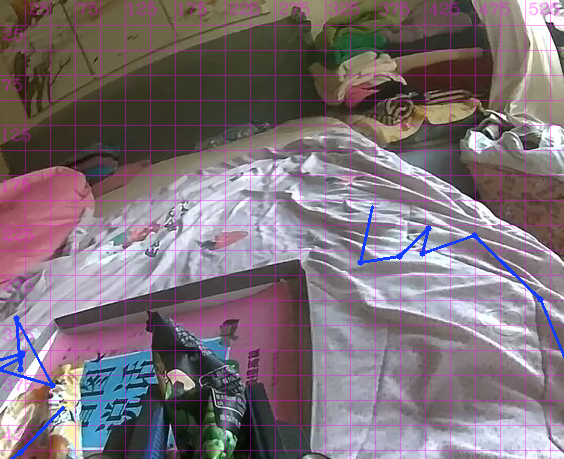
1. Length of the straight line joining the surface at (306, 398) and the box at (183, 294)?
18.6cm
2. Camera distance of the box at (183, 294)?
35.1cm
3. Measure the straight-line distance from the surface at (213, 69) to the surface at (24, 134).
140.1cm
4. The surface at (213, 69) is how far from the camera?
196.5cm
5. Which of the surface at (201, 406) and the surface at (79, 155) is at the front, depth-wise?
the surface at (201, 406)
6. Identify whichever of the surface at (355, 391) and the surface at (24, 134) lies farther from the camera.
the surface at (24, 134)
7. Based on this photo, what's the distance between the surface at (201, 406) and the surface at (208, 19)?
236.6cm
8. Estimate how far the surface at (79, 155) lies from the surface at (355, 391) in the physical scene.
225.6cm
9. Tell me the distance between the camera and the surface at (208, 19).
197.5cm
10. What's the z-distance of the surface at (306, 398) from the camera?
21.2cm
